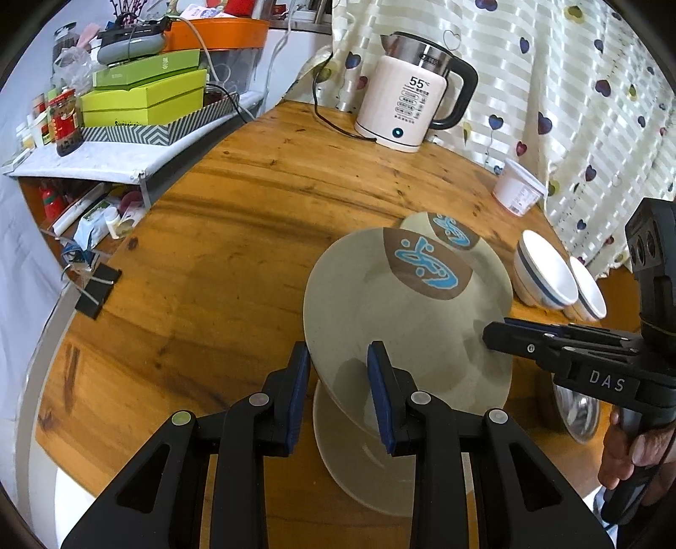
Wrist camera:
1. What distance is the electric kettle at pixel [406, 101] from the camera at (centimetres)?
I'd estimate 37.0 centimetres.
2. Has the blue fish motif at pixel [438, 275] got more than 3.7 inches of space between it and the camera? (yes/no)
yes
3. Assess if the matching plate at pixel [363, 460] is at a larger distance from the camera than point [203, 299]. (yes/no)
no
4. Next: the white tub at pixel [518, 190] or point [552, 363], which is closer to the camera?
Point [552, 363] sits closer.
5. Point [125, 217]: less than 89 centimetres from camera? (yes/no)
yes
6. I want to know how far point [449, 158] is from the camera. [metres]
Estimated at 0.529 metres.
